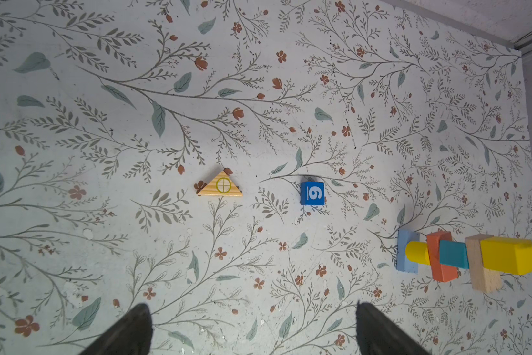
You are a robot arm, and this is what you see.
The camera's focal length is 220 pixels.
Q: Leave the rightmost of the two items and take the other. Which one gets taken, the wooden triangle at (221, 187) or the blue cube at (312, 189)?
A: The wooden triangle.
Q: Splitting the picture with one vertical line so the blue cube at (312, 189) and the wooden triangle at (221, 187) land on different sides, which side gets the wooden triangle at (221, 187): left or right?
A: Left.
